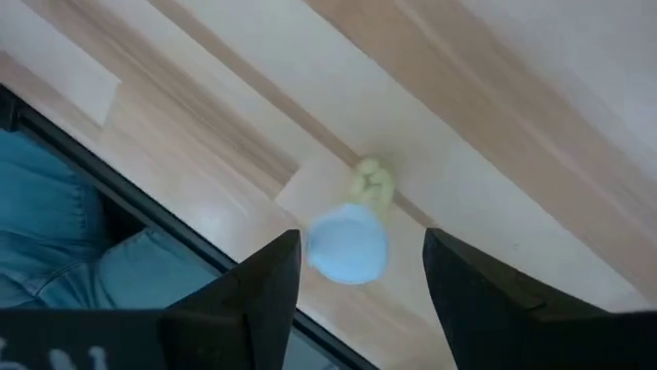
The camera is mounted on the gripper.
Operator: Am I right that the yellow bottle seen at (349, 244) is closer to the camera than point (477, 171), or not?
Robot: yes
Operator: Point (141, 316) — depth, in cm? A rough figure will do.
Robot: 4 cm
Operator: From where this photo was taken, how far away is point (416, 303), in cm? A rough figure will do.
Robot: 19 cm
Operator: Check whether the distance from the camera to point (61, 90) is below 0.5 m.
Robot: yes
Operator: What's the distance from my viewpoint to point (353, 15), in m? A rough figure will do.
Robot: 0.14 m
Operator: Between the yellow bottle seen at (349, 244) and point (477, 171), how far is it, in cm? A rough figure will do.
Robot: 8 cm
